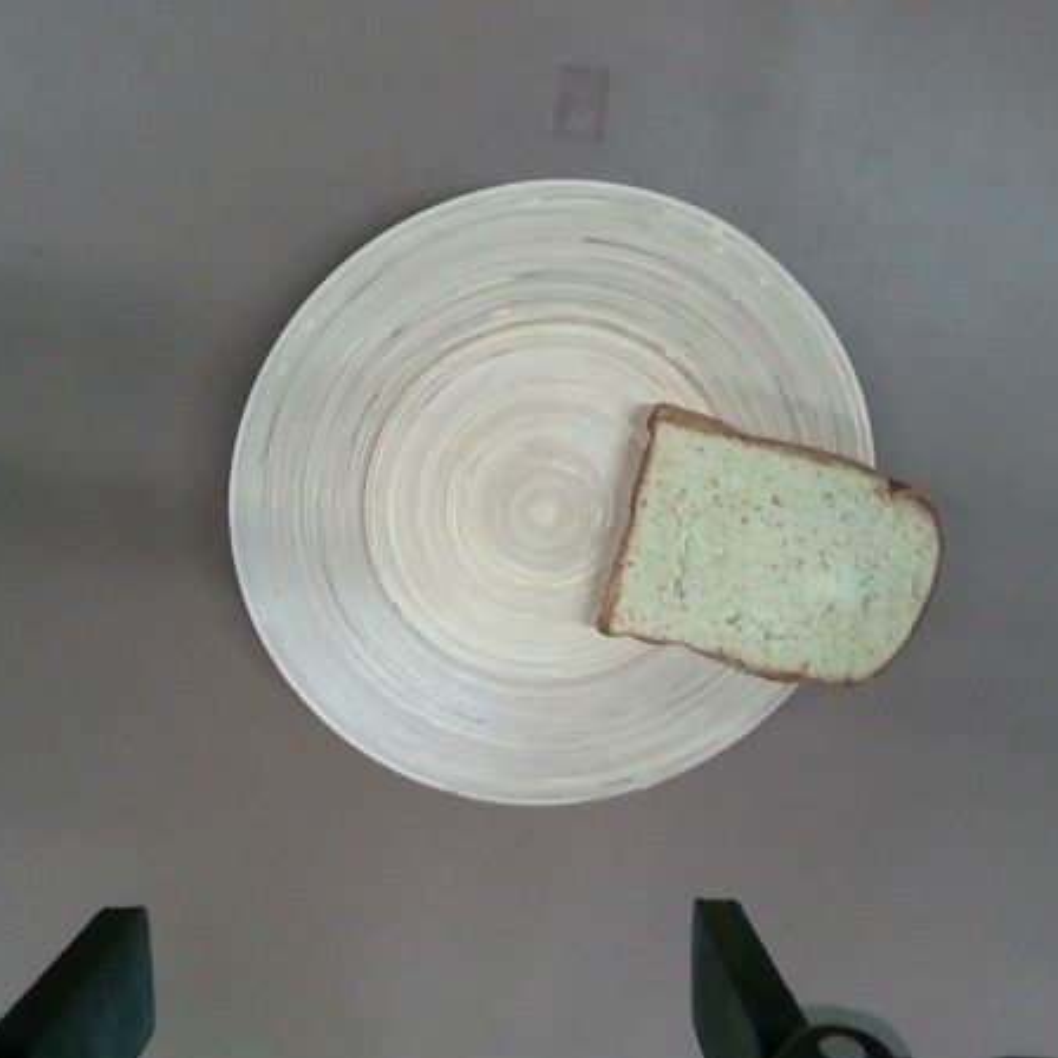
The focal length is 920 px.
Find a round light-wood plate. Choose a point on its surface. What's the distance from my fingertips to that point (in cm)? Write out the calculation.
Where the fingertips would meet: pixel (427, 920), depth ≈ 16.4 cm
Round light-wood plate: pixel (430, 520), depth ≈ 45.4 cm
Forward = object depth - fingertip depth = 45.4 - 16.4 = 29.0 cm
Right of the fingertips ≈ -1.6 cm
Down from the fingertips ≈ -8.9 cm
Straight-line distance = √(forward² + right² + down²) = √(29.0² + (-1.6)² + (-8.9)²) = 30.4 cm
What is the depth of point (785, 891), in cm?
55.3
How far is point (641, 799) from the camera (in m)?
0.528
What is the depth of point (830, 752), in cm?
52.1
